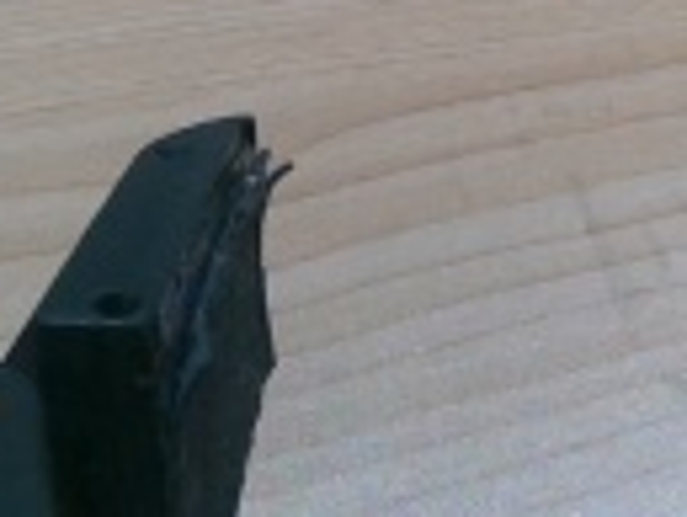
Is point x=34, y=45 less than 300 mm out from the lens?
Yes
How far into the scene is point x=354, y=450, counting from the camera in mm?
166 mm
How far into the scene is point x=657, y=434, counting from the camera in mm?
167 mm
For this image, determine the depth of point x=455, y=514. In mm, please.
161 mm
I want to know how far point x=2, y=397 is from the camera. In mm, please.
72 mm
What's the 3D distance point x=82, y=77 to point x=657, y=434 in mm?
112 mm
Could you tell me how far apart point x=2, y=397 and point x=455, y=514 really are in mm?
100 mm
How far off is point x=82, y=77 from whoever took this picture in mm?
201 mm
